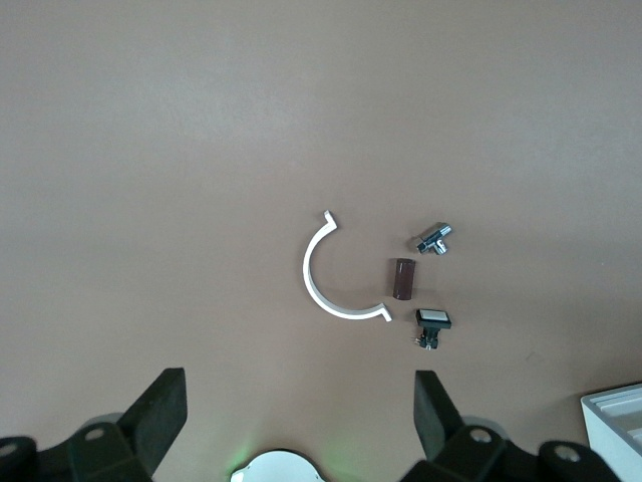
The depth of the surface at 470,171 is 58.4 cm.
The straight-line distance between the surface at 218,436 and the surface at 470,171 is 63.1 cm.
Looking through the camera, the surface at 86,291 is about 65.9 cm away.
